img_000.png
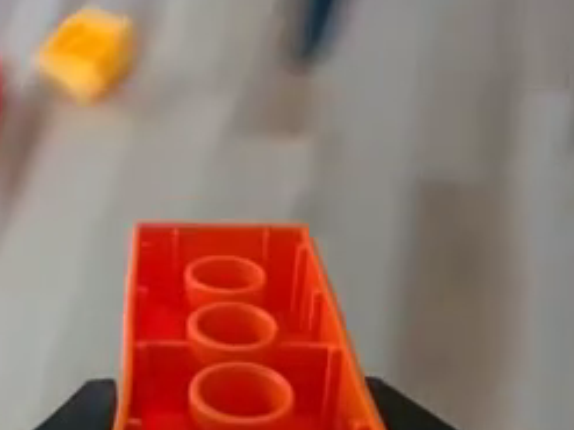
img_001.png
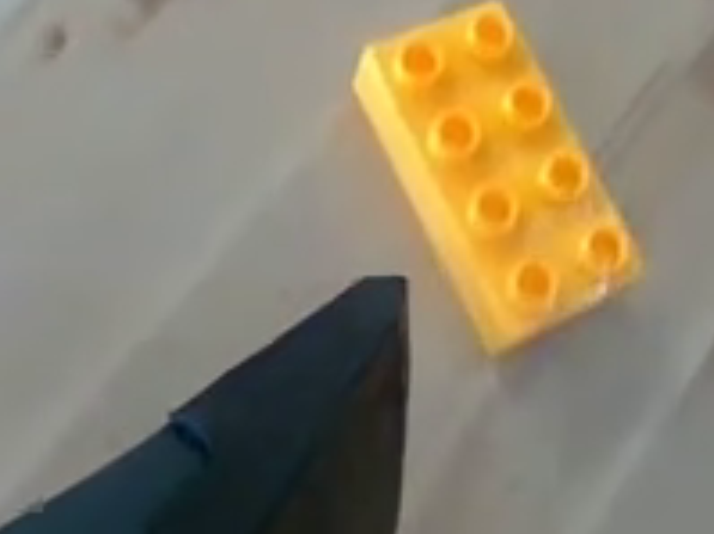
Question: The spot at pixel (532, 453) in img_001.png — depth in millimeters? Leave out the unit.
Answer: 234

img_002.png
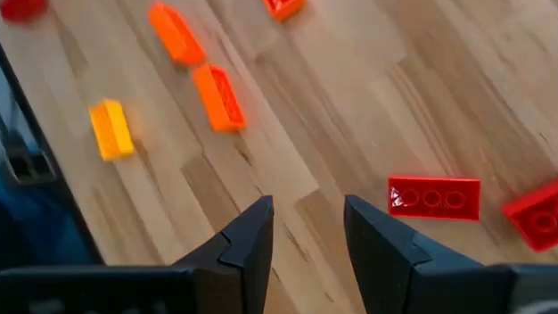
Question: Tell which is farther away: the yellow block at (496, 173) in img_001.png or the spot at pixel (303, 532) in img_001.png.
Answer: yellow block at (496, 173) in img_001.png

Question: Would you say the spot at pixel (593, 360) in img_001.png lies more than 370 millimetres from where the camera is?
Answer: No.

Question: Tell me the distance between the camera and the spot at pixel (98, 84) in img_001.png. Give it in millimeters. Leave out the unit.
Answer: 241

